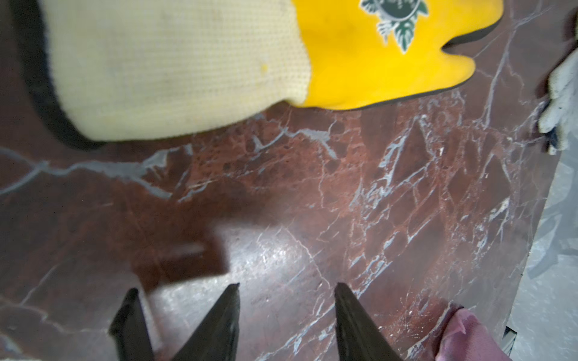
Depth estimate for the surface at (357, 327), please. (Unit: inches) The depth is 2.6 in.
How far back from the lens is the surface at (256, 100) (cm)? About 6.7 cm from the camera.
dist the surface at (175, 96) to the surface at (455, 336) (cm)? I'd say 37.8 cm.
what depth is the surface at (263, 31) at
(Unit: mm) Somewhere near 64 mm.
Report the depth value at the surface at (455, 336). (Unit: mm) Maybe 256 mm.
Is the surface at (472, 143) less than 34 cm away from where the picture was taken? yes
